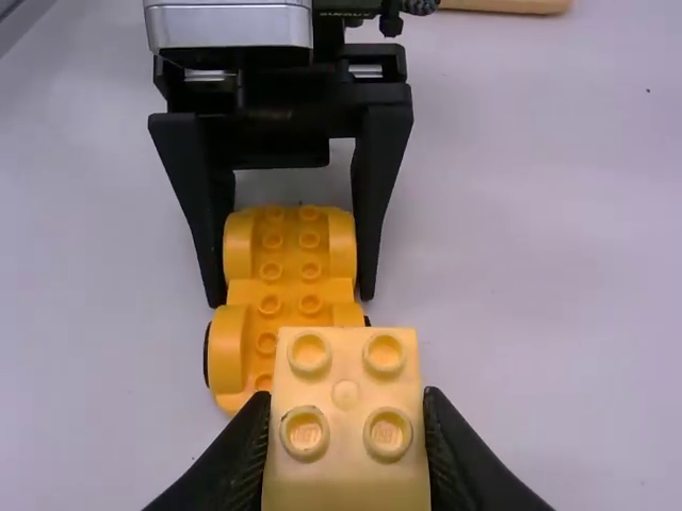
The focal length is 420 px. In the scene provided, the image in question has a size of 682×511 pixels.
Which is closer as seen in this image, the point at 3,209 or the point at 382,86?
the point at 382,86

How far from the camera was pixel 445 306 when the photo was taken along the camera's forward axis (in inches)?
7.67

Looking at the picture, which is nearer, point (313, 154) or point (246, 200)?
point (313, 154)

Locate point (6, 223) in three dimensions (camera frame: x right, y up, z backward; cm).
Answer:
(-17.2, 1.9, -21.3)

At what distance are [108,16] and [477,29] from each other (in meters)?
0.318

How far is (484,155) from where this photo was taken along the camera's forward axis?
0.856 ft

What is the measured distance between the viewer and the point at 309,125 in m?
0.176

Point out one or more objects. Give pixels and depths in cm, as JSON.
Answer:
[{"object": "four-studded yellow brick", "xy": [346, 427], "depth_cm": 8.6}]

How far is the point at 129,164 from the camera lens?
0.797 feet

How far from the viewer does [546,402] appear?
6.66 inches

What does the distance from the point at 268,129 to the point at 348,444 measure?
0.142 m

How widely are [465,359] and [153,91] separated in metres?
0.267

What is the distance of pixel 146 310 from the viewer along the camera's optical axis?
187 millimetres

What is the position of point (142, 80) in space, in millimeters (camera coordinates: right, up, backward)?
(-142, 128, -295)

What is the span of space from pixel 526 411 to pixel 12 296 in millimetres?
229

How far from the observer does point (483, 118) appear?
0.285m

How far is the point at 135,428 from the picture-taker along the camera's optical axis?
157 millimetres
